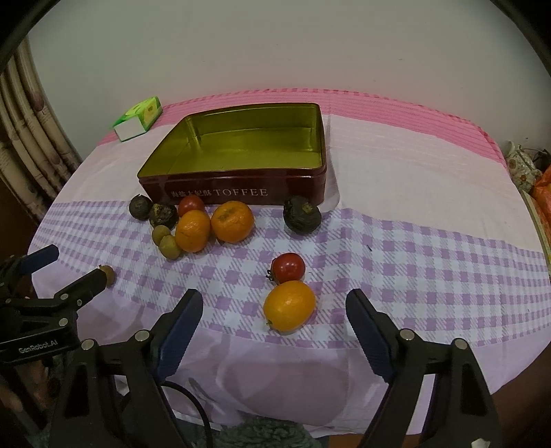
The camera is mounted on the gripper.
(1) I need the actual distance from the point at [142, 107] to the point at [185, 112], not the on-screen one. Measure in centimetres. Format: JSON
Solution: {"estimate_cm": 12.5}
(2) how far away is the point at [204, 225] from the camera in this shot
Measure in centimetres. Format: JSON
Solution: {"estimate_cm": 19.6}
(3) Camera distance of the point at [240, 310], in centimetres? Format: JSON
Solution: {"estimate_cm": 17.8}
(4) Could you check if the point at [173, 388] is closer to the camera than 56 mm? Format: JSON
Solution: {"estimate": false}
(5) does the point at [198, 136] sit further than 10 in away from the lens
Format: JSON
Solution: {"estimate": true}
